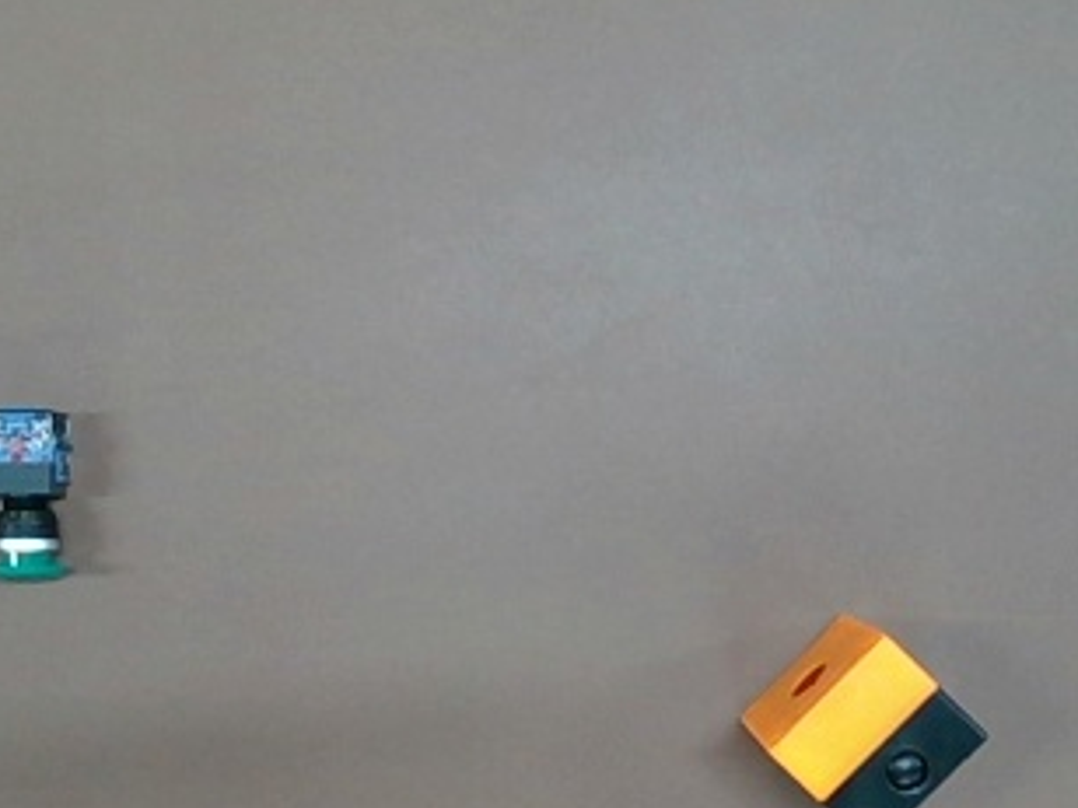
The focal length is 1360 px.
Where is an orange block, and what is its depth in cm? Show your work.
Position in the image: (841, 701)
Opposite edges: (778, 764), (897, 645)
Apparent span = √((897 - 778)² + (764 - 645)²) = 168 px
Physical span ≈ 7.2 cm
Distance from the camera = focal length × physical span / apparent span = 1360 × 7.2 / 168 = 58.3 cm
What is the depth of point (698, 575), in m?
0.651
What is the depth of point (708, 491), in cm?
64.6
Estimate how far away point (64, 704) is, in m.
0.665
